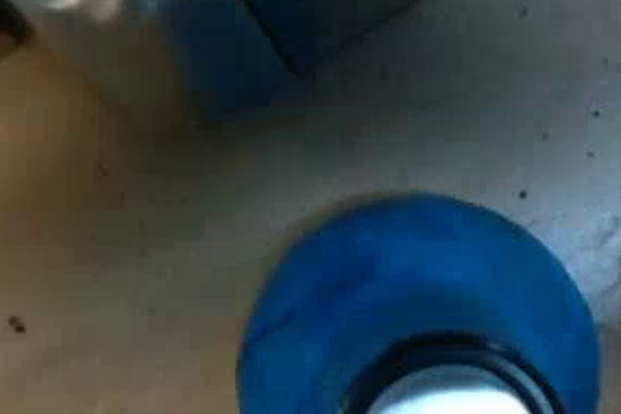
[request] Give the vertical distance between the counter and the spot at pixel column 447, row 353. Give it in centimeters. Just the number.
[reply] 6.8
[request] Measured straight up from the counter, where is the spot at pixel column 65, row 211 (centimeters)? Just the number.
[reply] 0.0
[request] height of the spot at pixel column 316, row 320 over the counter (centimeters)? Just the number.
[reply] 2.1
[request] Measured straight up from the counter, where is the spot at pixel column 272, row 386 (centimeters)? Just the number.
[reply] 1.5
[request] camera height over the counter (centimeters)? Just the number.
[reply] 19.2
